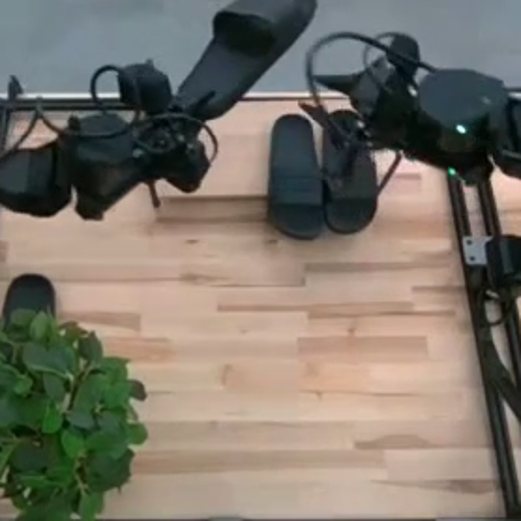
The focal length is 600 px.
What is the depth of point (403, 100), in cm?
61.7
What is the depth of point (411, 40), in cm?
65.7
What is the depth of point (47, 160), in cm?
67.3
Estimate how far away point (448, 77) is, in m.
0.554
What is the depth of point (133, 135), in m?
0.692
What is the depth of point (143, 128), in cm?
69.7
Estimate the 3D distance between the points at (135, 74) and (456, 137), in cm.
33.7
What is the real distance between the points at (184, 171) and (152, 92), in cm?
9.5
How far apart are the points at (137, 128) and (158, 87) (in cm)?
6.7
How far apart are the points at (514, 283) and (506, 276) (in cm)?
2.1
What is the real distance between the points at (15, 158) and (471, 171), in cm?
48.9
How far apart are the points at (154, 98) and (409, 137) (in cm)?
27.6
